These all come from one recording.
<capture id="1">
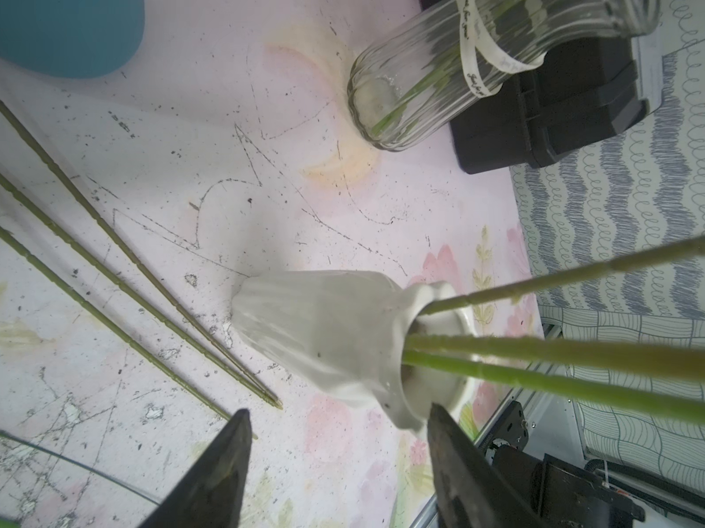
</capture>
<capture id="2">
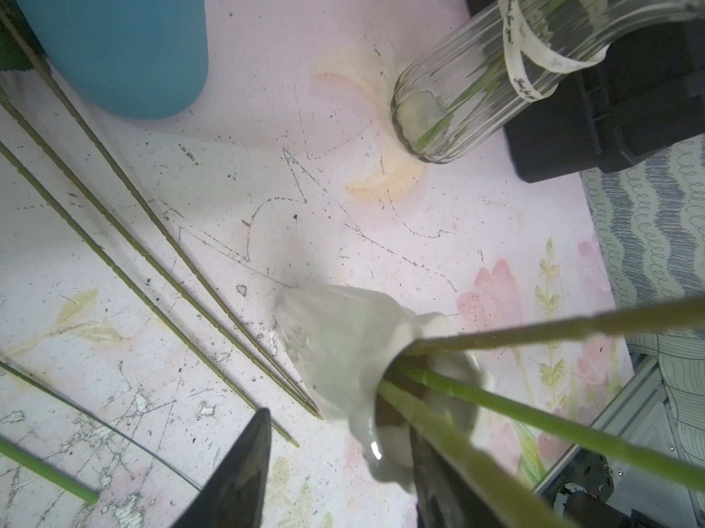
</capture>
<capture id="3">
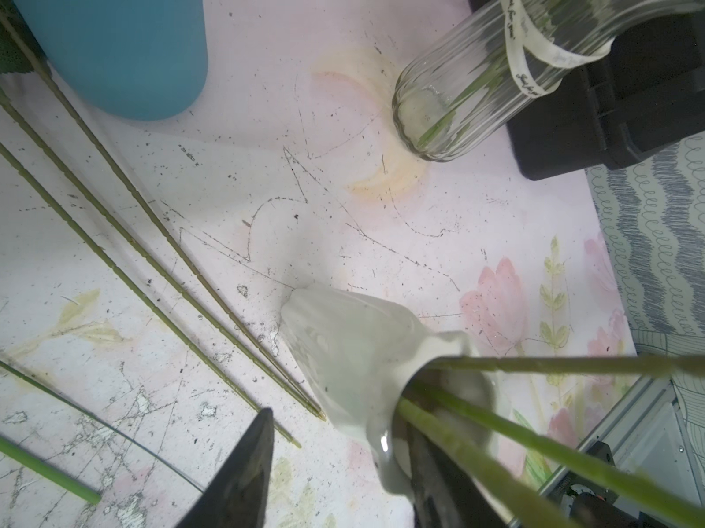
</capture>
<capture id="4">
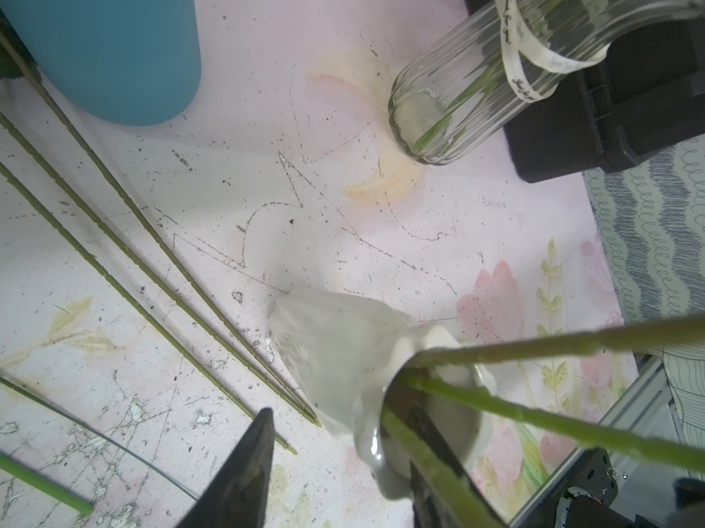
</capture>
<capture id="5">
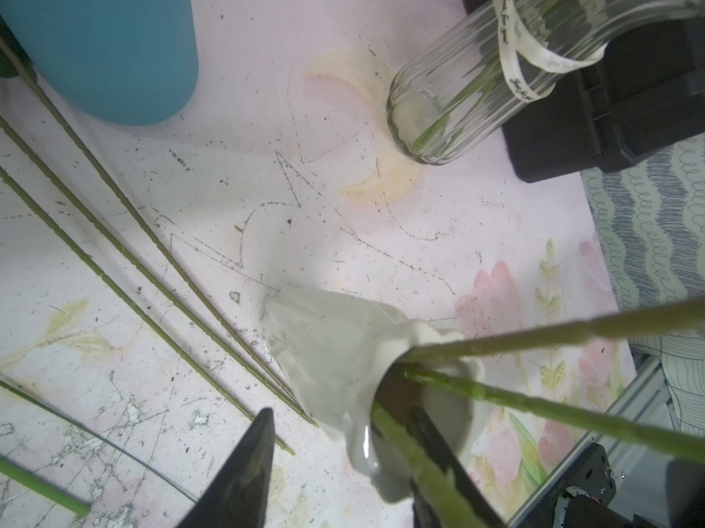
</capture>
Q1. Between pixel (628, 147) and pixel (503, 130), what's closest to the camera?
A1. pixel (628, 147)

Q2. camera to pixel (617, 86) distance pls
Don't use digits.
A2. twenty-eight centimetres

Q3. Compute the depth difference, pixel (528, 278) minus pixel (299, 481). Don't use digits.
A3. fourteen centimetres

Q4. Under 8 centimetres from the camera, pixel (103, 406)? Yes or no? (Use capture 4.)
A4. no

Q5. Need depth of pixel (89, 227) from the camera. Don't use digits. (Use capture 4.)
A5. twenty centimetres

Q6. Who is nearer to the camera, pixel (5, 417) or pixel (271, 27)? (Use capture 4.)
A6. pixel (5, 417)

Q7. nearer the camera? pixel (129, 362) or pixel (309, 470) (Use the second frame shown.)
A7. pixel (129, 362)

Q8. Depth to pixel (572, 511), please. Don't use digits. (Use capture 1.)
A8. thirty-two centimetres

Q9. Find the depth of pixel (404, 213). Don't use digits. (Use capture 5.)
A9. thirty-two centimetres

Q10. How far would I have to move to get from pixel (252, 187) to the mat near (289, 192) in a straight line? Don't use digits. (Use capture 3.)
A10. three centimetres

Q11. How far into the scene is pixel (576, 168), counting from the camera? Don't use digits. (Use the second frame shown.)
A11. thirty-four centimetres

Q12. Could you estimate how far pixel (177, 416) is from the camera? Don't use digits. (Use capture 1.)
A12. twenty-one centimetres

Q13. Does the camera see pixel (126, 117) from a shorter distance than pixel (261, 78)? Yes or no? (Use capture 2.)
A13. yes

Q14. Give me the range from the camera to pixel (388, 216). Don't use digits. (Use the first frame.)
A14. thirty-four centimetres

